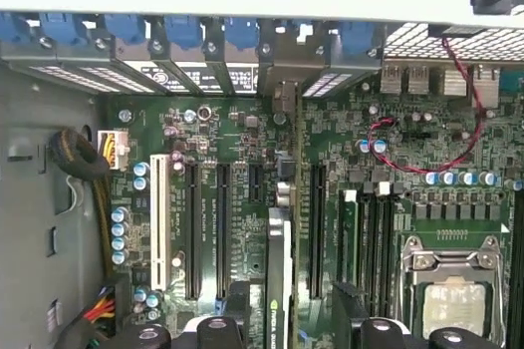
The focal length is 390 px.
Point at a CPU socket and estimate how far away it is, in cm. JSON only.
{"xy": [451, 300], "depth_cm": 26.6}
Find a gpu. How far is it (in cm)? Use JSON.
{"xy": [278, 305], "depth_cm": 19.2}
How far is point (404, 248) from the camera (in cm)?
26.8
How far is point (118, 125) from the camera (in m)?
0.253
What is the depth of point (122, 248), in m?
0.251
